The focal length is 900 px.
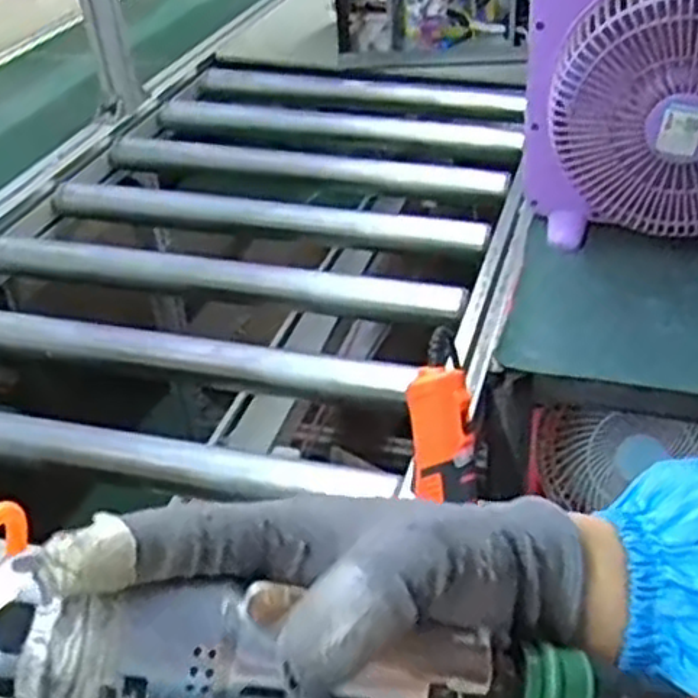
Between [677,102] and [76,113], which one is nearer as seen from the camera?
[677,102]

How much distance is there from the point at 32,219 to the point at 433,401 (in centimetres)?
76.3

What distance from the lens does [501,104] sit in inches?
53.91

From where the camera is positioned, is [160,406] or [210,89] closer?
[210,89]

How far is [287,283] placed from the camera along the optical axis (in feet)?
3.312

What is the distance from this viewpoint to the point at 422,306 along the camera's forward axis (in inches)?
38.39

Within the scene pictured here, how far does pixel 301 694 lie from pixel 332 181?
45.50 inches

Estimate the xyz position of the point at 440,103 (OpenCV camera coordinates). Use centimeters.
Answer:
(14.7, -39.1, 141.8)

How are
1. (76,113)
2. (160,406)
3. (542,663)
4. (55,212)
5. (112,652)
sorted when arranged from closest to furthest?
(112,652), (542,663), (55,212), (76,113), (160,406)

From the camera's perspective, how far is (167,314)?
5.121 ft

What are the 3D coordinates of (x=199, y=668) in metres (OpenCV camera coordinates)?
(-0.041, 0.088, 0.252)

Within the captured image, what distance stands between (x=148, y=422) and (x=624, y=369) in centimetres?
111.1

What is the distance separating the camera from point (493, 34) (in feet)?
4.576

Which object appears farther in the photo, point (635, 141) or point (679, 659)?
point (635, 141)

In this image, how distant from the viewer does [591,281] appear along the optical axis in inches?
34.49

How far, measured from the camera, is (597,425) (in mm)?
923

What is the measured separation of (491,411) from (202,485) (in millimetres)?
279

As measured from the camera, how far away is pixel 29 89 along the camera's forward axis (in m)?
1.415

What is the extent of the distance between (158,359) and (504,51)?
2.580ft

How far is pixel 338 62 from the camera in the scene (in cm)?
147.9

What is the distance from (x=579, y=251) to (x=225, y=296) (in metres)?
0.415

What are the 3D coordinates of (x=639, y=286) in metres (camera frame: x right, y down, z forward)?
(0.289, -0.063, 0.871)

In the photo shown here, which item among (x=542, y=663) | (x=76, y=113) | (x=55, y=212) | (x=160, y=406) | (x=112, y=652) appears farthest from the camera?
(x=160, y=406)
